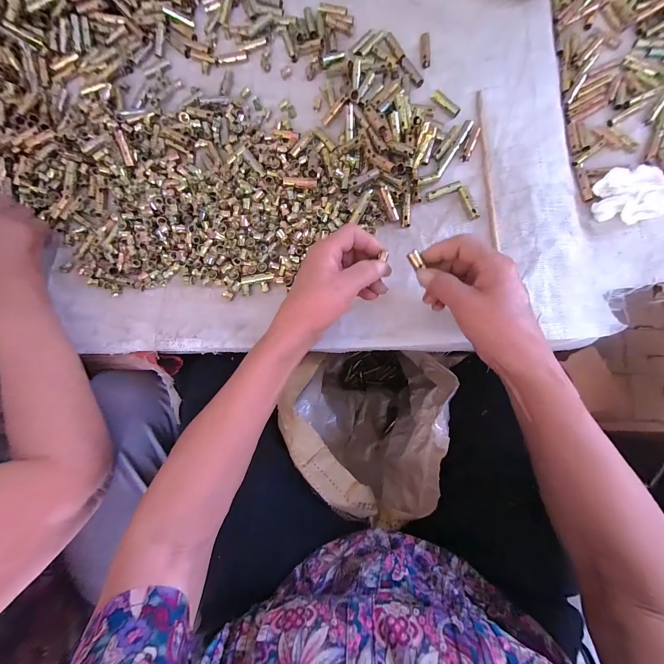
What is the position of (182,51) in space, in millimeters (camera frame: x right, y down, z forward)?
(-219, -411, 416)

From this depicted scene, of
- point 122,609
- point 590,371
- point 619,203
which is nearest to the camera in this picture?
point 122,609

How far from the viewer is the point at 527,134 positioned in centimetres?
33.8

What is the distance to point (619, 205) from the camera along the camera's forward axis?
312 mm

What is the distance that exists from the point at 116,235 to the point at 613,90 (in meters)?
0.639

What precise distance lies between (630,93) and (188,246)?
1.849ft

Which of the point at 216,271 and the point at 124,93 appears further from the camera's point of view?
the point at 124,93

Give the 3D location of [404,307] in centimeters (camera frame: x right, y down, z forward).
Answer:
(8.4, -2.8, 32.9)

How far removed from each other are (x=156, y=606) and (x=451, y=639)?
0.216 m

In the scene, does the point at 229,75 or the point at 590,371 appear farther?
the point at 590,371

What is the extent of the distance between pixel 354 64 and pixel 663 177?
14.69 inches

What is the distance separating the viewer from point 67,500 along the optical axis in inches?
10.66

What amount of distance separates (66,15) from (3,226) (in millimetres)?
351

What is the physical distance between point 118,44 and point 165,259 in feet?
1.151

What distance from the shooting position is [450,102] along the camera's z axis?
0.353m

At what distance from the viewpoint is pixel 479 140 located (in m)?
0.343

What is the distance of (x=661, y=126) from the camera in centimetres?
32.4

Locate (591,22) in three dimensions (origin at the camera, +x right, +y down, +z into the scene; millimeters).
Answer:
(329, -393, 360)

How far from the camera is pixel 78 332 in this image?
1.201 feet

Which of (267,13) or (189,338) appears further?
(267,13)

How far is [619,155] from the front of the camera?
33.8cm

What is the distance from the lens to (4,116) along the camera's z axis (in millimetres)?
402

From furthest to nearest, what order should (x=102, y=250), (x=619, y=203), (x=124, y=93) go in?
(x=124, y=93)
(x=102, y=250)
(x=619, y=203)
